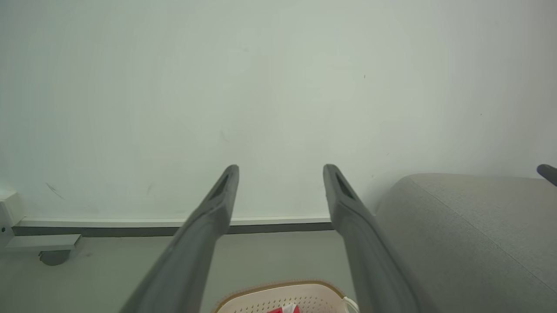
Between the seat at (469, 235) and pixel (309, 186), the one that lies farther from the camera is pixel (309, 186).
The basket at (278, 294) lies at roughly 0.47 m from the camera.
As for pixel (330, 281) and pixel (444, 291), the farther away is pixel (330, 281).
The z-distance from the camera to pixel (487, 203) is 0.52 m.
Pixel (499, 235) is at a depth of 0.43 m.
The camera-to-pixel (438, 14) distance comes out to 0.58 m.
